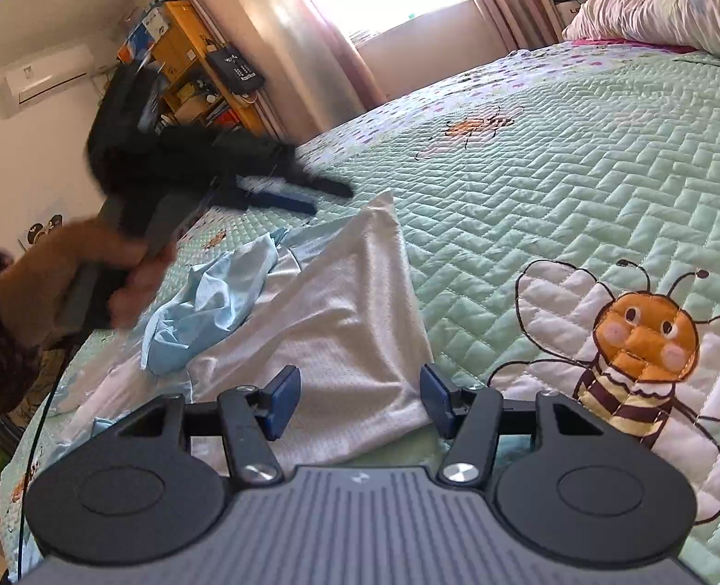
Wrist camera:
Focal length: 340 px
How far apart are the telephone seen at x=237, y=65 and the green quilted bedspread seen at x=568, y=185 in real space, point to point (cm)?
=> 229.5
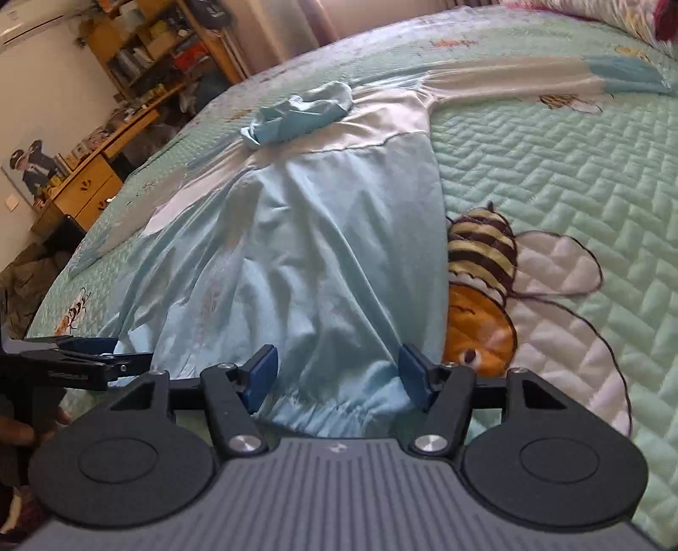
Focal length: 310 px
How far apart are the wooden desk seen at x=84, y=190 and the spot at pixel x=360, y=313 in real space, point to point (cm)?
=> 177.5
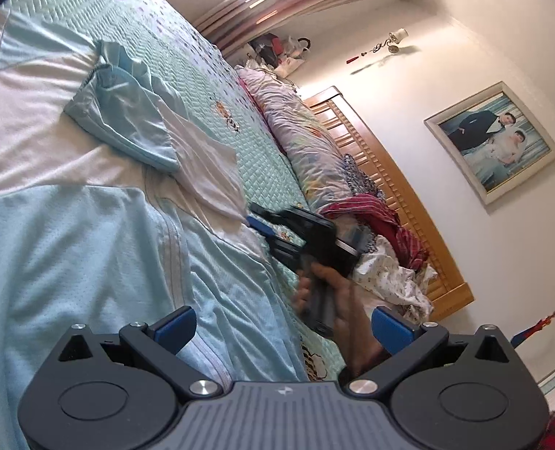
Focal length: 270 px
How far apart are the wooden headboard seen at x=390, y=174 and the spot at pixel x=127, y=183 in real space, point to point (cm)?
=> 153.8
